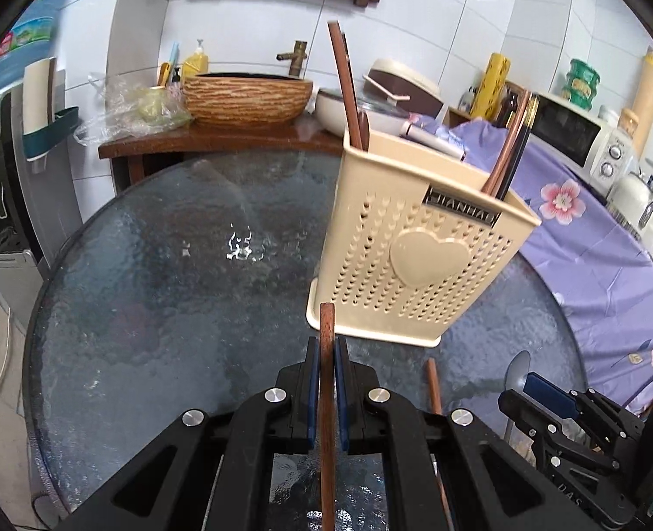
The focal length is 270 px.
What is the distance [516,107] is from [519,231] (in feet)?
3.485

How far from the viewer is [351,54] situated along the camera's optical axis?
814mm

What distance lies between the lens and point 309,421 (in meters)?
0.070

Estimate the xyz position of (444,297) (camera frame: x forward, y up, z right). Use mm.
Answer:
(194, -25, 93)

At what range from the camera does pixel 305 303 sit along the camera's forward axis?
249mm

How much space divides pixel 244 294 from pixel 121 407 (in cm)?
15.4

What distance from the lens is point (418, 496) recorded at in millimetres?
38

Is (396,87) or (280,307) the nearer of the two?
(280,307)

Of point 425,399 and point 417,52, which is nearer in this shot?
point 425,399

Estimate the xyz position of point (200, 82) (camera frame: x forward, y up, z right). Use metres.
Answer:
(0.493, 0.456, -0.311)

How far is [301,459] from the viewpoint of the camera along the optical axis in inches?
5.73

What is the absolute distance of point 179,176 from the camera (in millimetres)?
387

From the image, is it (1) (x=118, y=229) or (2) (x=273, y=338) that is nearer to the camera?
(2) (x=273, y=338)

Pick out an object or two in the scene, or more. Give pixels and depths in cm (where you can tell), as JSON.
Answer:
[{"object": "wooden basin", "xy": [246, 99], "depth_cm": 53.4}, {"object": "cream heart-pattern caddy", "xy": [416, 260], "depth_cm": 16.9}, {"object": "brown chopstick", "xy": [328, 417], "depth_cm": 10.7}, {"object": "microwave", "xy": [577, 134]}, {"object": "round textured-glass table", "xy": [154, 287]}]

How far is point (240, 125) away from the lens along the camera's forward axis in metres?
0.600

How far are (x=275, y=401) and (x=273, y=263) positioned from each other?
216mm

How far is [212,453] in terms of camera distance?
0.192 feet

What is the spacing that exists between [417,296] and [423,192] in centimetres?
8.7
